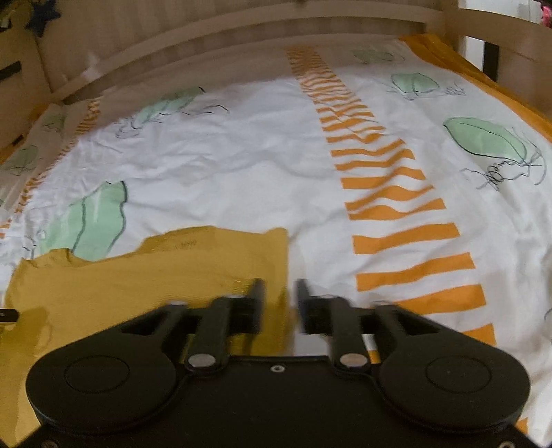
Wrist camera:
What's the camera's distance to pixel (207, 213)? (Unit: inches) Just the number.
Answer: 10.5
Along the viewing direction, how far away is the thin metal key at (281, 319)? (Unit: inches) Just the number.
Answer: Can't see any thin metal key.
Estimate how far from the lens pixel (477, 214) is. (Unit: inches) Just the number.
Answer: 7.6
